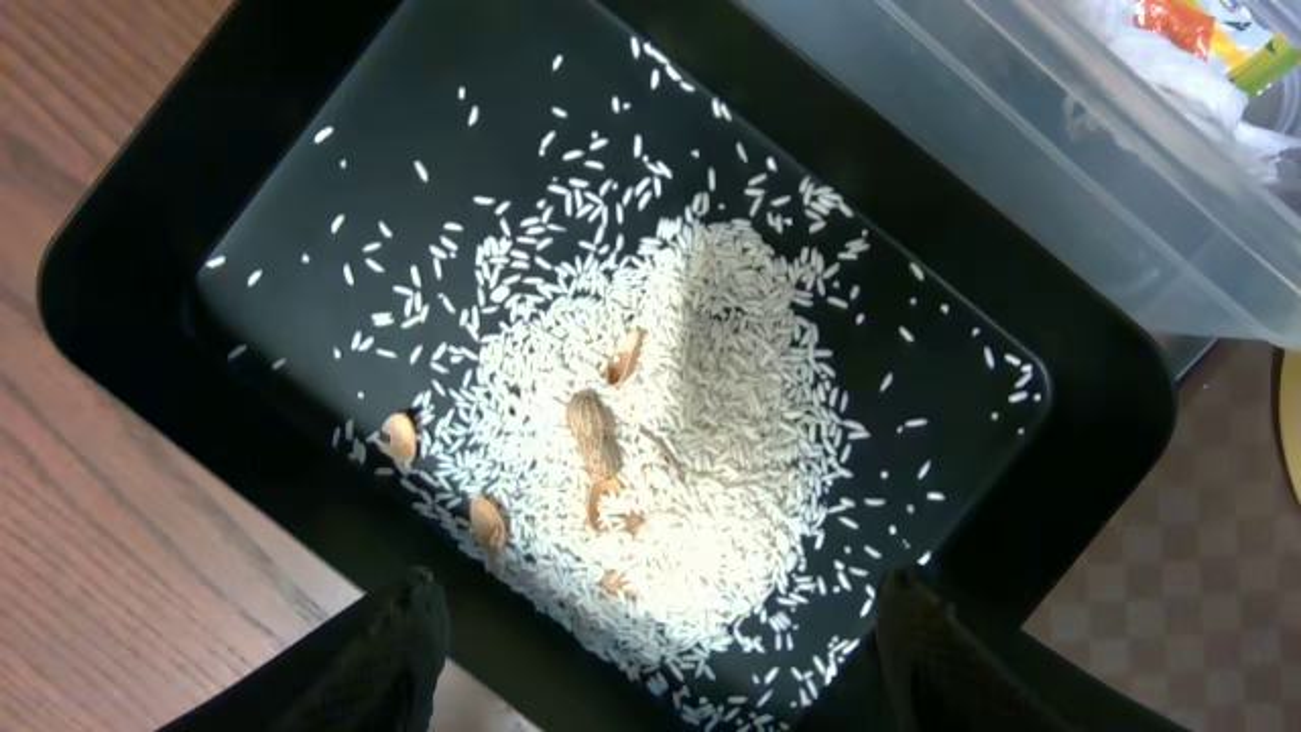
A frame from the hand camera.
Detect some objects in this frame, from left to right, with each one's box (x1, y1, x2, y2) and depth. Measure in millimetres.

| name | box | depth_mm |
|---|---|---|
| black tray | [41, 0, 1173, 730] | 191 |
| black tray | [197, 0, 1051, 730] | 212 |
| brown shell piece | [378, 413, 419, 464] | 213 |
| brown shell piece | [470, 496, 508, 557] | 214 |
| brown shell piece | [606, 327, 646, 386] | 210 |
| clear plastic container | [740, 0, 1301, 348] | 136 |
| white plastic bag | [1063, 0, 1301, 185] | 167 |

